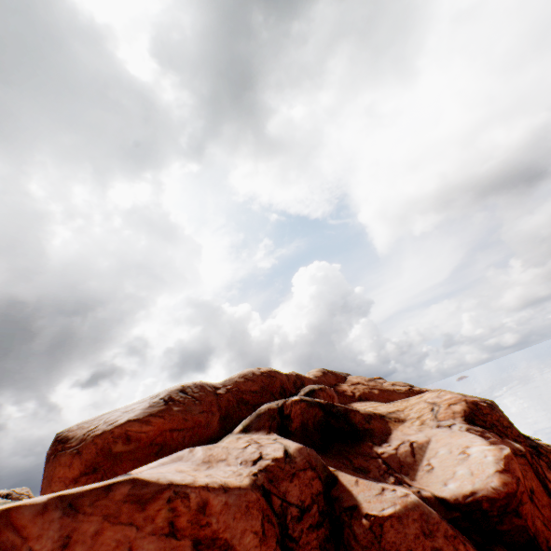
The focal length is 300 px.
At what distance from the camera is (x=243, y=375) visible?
28.3 metres

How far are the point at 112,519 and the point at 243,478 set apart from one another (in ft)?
18.2

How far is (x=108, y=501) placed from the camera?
10.7 meters

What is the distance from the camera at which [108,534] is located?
32.7 ft

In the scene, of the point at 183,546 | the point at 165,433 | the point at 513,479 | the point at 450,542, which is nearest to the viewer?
the point at 183,546

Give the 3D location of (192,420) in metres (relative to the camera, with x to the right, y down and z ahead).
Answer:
(-6.37, 11.56, 22.71)

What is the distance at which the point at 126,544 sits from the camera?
10027mm

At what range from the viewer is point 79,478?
62.9 feet

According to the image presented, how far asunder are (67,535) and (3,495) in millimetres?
108326

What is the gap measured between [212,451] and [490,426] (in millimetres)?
18731

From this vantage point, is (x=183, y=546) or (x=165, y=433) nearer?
(x=183, y=546)

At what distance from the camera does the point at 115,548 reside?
32.1 ft

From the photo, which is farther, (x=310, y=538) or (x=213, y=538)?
(x=310, y=538)

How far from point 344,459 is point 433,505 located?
5.13 meters

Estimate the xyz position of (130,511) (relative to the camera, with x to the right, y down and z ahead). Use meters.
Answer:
(-5.35, 8.90, 10.81)

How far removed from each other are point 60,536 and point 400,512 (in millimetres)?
13014

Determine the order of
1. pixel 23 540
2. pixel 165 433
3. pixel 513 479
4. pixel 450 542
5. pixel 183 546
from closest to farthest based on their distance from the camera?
pixel 23 540 < pixel 183 546 < pixel 450 542 < pixel 513 479 < pixel 165 433

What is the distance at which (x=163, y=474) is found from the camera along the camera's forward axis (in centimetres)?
1285

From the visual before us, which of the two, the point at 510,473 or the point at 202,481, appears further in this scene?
the point at 510,473

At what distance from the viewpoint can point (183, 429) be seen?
2191 centimetres

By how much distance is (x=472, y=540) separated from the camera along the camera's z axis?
13.3 metres

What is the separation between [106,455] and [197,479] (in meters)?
10.9

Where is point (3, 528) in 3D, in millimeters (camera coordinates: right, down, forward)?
(-7909, 7517, 8551)
